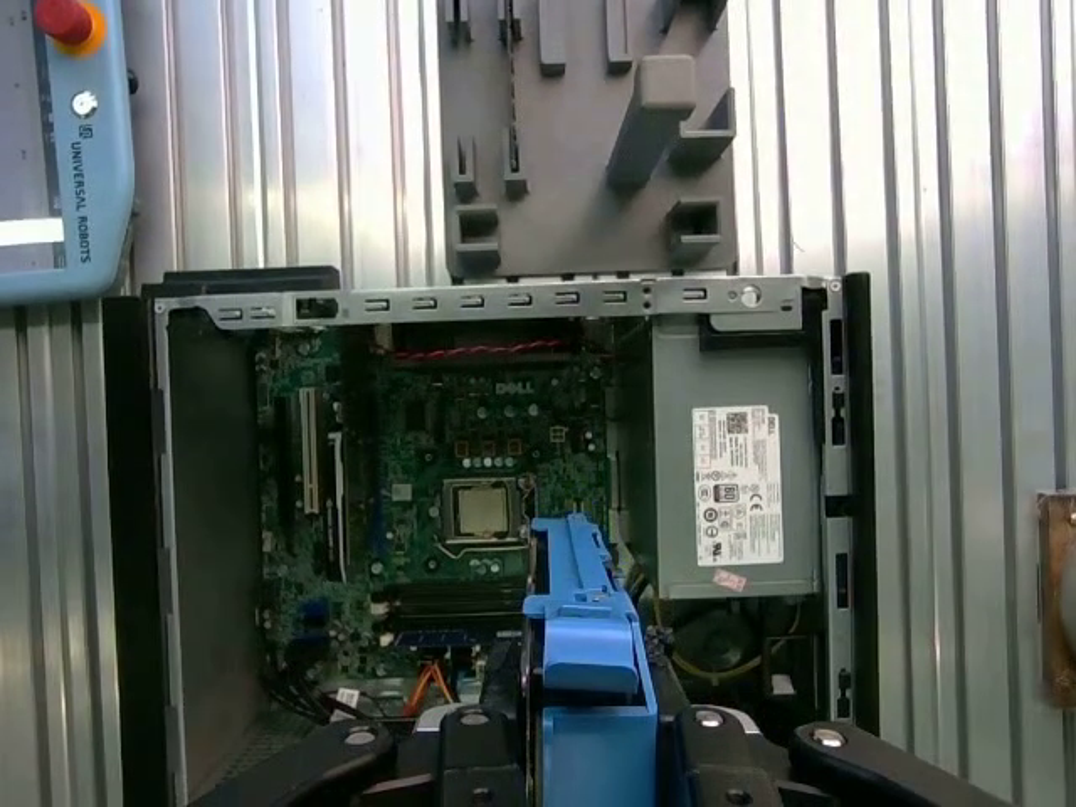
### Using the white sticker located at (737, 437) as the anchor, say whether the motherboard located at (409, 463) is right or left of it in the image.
Left.

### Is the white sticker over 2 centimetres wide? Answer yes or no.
Yes.

